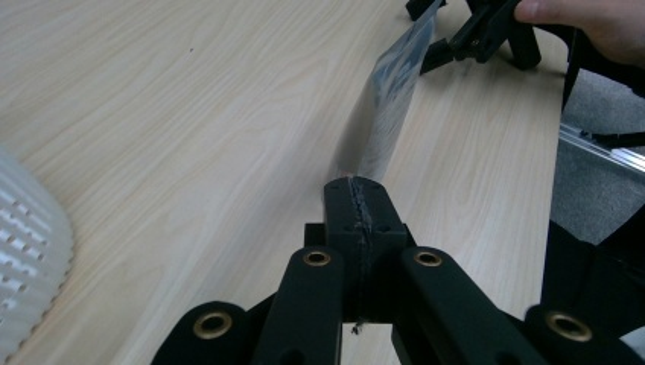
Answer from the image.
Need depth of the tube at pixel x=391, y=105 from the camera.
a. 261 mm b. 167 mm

b. 167 mm

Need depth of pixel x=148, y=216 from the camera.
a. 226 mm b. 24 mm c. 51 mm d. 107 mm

a. 226 mm

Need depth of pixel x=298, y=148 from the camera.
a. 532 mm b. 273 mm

b. 273 mm

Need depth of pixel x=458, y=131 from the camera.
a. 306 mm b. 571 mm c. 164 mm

a. 306 mm

